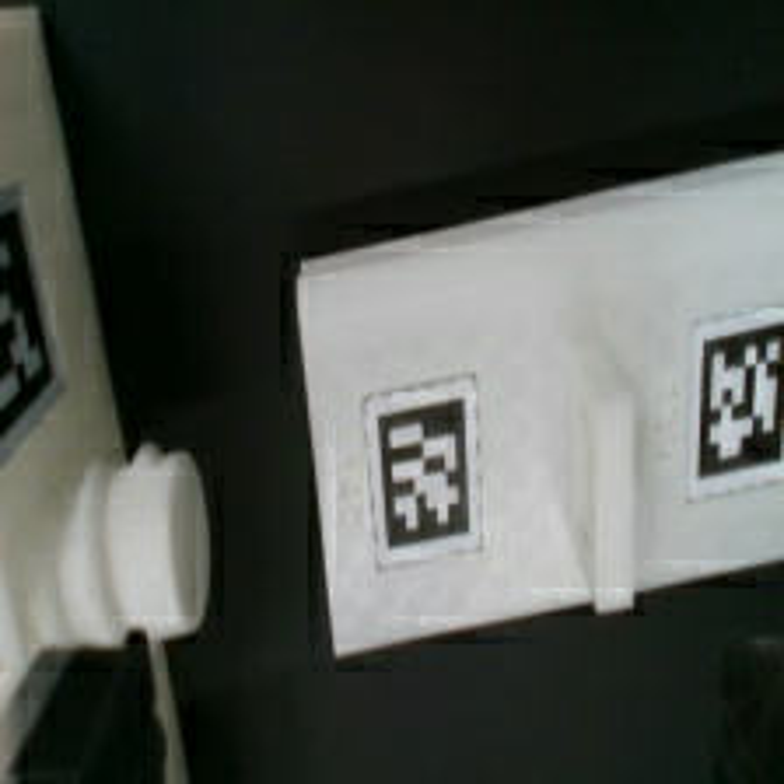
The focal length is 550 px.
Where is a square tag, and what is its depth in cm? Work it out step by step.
Location: (421, 442)
Opposite edges: (373, 476), (478, 468)
Apparent size = sqrt((478 - 373)**2 + (476 - 468)**2) = 105 px
Actual size ~ 2.5 cm
Depth = focal length * actual size / apparent size = 550 * 2.5 / 105 = 13.1 cm
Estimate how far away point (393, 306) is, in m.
0.12
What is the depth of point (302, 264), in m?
0.13
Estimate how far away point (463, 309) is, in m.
0.12
